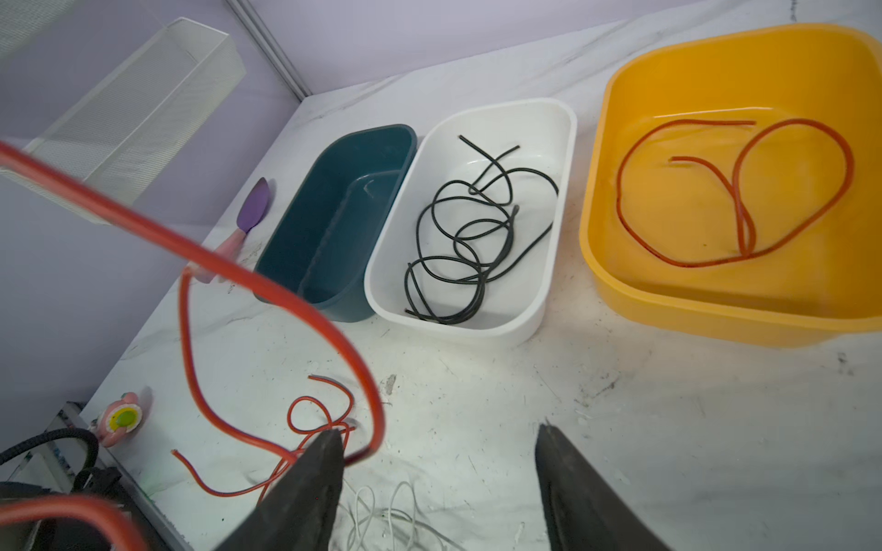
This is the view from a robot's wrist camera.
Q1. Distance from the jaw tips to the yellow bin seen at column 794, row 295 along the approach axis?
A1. In the gripper's forward direction, the gap from the tips to the yellow bin measures 4.5 inches.

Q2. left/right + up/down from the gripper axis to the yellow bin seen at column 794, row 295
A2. In the tool frame, pointing the fingers straight at the yellow bin seen at column 794, row 295 calls for a shift of 9.6 inches right and 0.9 inches down.

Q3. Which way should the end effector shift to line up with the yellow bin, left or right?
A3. In the photo, the yellow bin is found to the right of the gripper.

